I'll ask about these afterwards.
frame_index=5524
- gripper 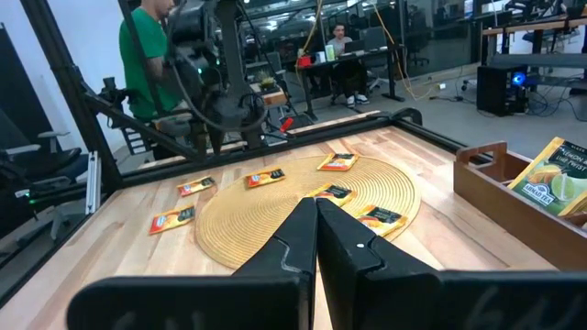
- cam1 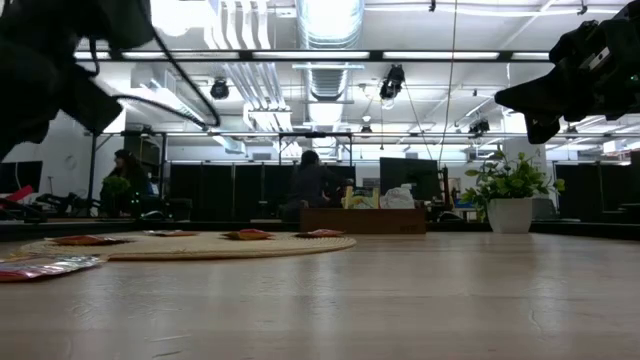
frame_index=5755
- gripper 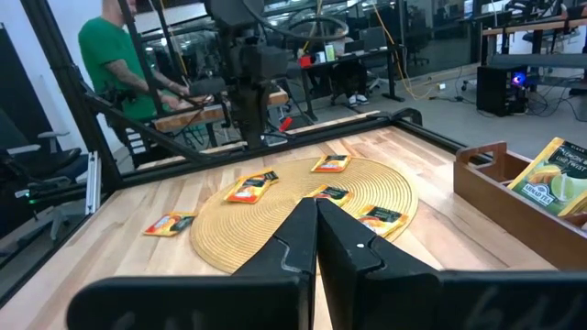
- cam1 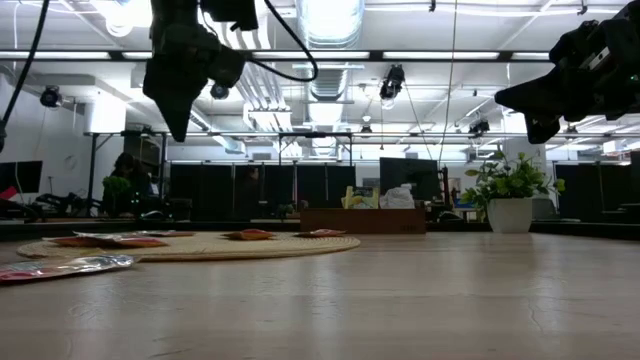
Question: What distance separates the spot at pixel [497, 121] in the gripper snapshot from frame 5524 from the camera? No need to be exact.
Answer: approx. 280 centimetres

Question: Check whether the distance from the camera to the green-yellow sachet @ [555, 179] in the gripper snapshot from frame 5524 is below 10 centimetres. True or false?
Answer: false

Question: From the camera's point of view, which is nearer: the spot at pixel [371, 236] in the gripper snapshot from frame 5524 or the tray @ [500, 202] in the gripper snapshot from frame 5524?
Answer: the spot at pixel [371, 236] in the gripper snapshot from frame 5524

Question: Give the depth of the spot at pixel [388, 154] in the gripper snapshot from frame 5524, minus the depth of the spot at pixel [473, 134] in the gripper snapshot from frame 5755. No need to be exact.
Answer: -203 centimetres

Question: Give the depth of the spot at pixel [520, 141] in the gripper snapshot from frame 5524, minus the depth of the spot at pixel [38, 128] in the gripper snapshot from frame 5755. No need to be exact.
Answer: -59 centimetres

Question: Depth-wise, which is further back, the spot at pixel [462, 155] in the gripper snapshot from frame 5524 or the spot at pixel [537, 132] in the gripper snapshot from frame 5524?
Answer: the spot at pixel [537, 132] in the gripper snapshot from frame 5524

